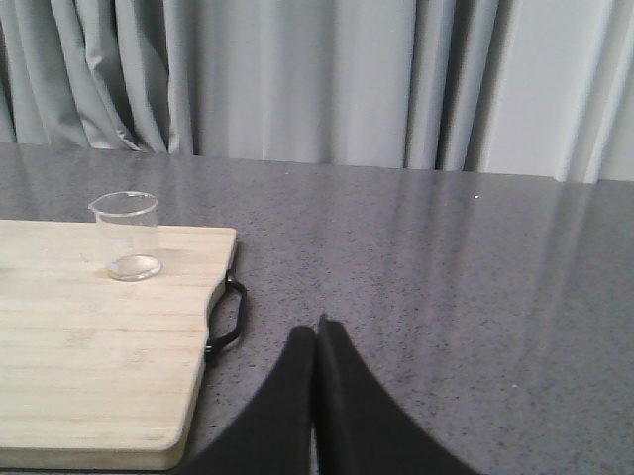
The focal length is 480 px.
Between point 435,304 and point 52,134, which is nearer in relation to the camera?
point 435,304

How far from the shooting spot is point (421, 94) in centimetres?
75.0

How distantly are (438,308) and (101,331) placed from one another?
0.871ft

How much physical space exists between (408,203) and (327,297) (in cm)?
26.6

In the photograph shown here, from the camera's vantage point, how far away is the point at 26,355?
12.10 inches

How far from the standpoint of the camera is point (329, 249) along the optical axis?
50.9cm

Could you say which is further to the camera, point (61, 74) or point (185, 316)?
point (61, 74)

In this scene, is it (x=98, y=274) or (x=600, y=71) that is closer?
(x=98, y=274)

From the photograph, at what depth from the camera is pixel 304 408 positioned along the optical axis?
78 mm

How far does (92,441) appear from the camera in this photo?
0.250 meters

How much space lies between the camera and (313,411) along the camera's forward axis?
0.279ft

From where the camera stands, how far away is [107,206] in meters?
0.394

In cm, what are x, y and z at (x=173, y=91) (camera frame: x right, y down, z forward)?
(-22.4, -20.7, 74.6)

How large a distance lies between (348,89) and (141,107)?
12.64 inches

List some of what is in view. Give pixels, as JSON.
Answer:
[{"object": "beaker", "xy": [130, 237]}]

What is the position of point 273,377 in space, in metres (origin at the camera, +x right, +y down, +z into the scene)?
(-0.008, 0.027, 0.087)

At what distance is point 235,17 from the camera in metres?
0.738

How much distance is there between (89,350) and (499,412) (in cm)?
26.6
